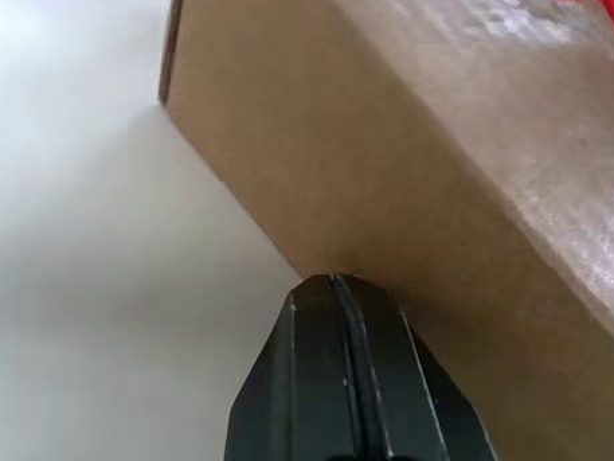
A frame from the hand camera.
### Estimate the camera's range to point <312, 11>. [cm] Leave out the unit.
6.9

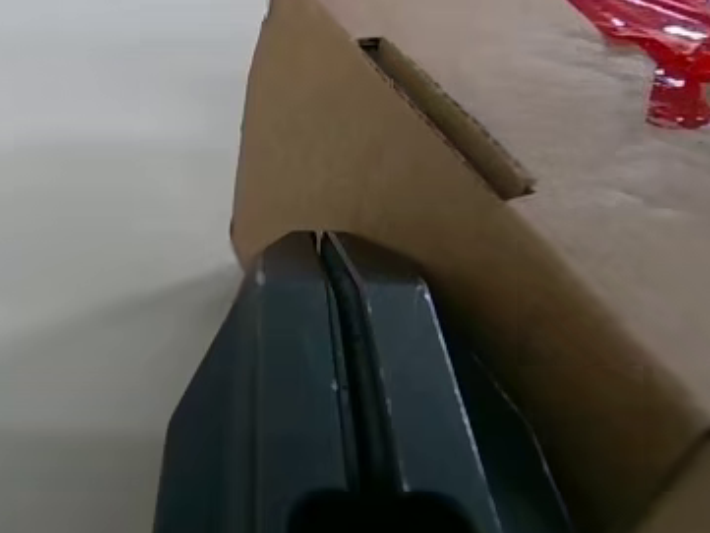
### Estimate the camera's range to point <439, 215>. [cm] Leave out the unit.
8.5

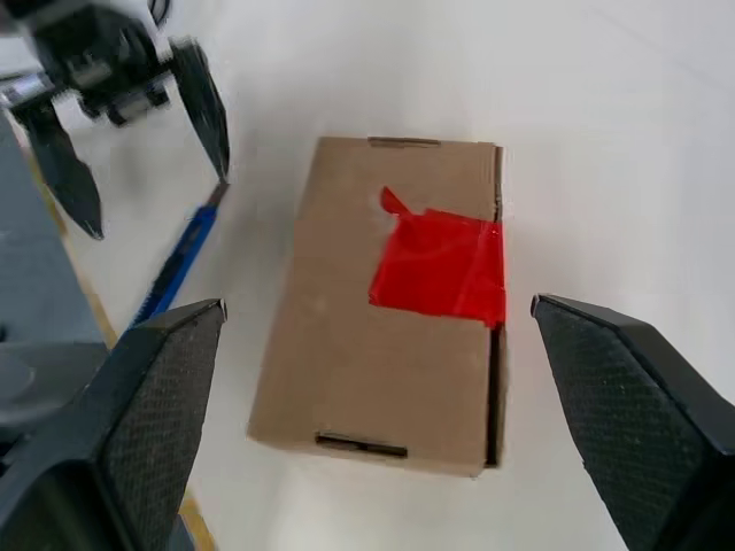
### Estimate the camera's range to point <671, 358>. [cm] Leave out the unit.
6.7

